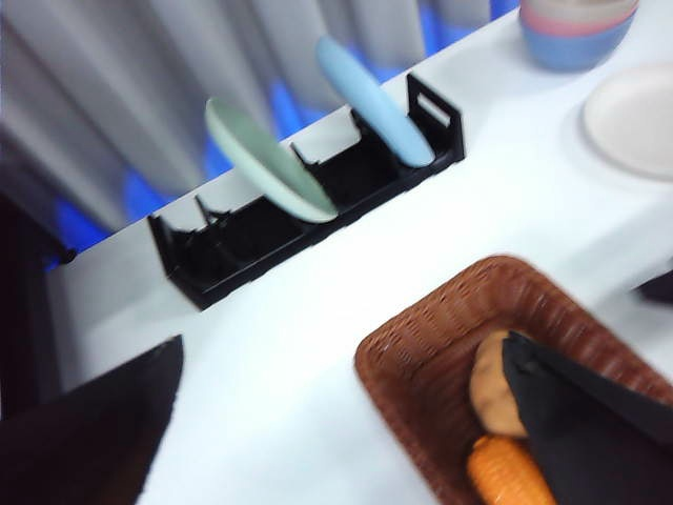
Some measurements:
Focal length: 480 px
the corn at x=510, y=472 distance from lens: 36.1 centimeters
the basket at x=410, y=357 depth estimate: 47.6 centimeters
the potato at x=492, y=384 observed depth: 39.6 centimeters
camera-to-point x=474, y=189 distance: 61.5 centimeters
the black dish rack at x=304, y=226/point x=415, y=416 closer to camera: point x=415, y=416
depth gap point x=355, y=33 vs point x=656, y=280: 33.9 centimeters
